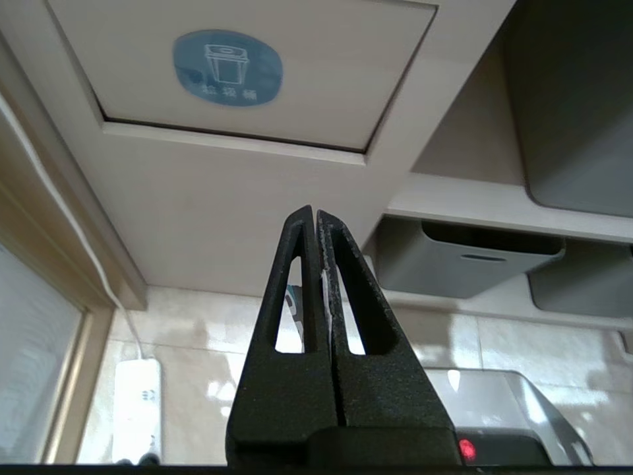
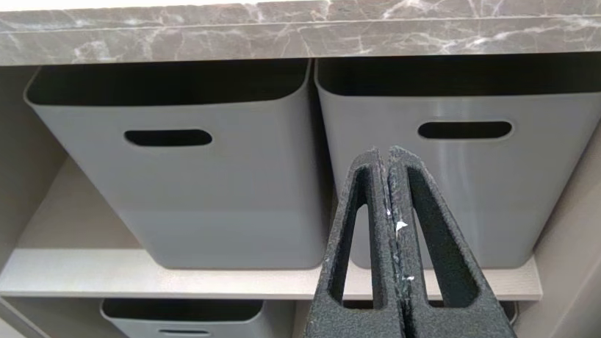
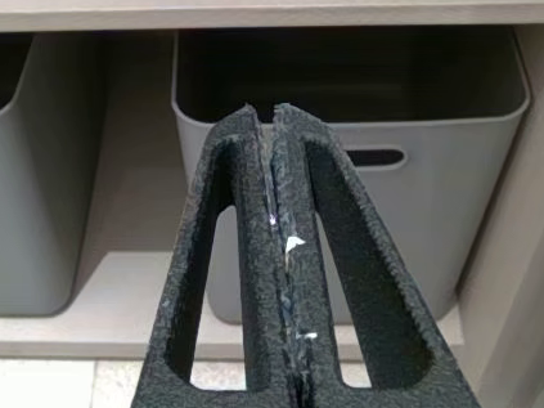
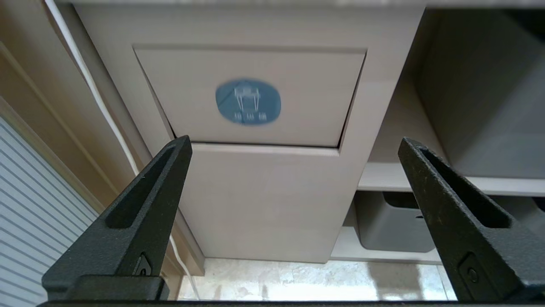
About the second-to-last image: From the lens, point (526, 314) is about 67.3cm away.
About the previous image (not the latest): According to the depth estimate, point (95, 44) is 88.4cm from the camera.
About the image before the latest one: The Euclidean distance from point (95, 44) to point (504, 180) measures 46.2cm.
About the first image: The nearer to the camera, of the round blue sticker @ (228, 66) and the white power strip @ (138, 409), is the round blue sticker.
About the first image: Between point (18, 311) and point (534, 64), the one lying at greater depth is point (534, 64).
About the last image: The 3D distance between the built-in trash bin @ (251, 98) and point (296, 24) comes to 13.3cm.
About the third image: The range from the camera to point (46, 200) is 68.1cm.
